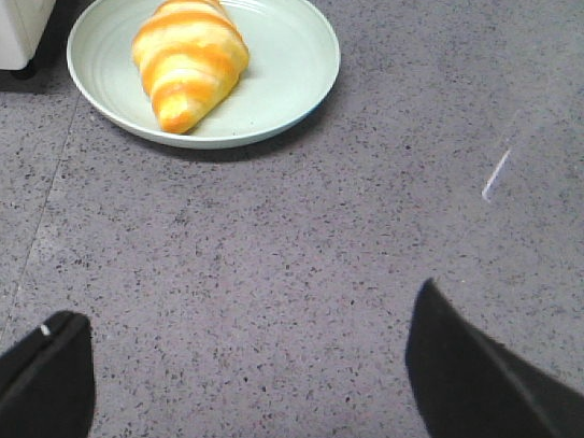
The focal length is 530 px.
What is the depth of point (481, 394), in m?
0.08
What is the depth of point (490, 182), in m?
0.35
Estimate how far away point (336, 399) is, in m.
0.27
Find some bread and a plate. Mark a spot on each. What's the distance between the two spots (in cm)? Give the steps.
Bread: at (190, 54), depth ~ 35.7 cm
Plate: at (290, 40), depth ~ 42.3 cm
Offset in the image plane ~ 8.0 cm
Depth offset = 42.3 - 35.7 = 6.6 cm
Total distance = sqrt(offset in the image plane**2 + depth offset**2) = sqrt(8.0**2 + 6.6**2) = 10.4 cm
